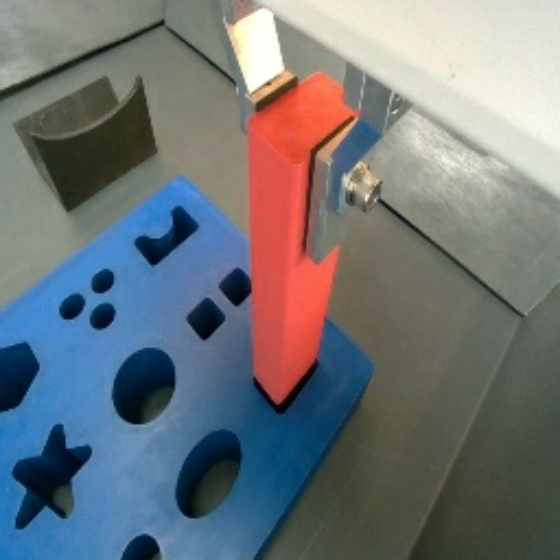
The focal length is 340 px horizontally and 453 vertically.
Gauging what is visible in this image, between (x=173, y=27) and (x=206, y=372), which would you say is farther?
(x=173, y=27)

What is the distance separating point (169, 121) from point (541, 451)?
0.468 m

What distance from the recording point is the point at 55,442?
0.741 feet

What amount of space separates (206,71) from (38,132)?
0.244 metres

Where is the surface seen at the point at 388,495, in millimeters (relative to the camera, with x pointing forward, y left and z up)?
(255, -86, -120)

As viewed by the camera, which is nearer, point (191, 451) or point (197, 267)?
point (191, 451)

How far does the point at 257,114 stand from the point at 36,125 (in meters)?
0.405

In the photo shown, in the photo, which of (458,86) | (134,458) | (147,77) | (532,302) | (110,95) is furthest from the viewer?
(147,77)

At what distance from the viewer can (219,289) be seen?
0.277 meters

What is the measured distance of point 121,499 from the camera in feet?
0.667

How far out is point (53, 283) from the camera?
276mm

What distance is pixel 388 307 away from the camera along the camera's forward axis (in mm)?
334

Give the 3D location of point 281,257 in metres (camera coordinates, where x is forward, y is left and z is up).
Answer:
(0.148, -0.003, 0.008)

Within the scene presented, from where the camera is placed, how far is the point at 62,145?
1.136ft

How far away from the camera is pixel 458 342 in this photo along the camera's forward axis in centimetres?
31.8

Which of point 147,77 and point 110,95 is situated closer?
point 110,95

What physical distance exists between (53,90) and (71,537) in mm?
487

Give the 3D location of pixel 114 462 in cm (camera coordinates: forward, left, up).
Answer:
(21.3, 10.0, -8.5)

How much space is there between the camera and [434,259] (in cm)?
36.4

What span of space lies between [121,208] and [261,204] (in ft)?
0.987

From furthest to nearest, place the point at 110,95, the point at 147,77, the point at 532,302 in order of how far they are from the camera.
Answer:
the point at 147,77, the point at 110,95, the point at 532,302

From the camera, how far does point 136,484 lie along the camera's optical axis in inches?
8.18
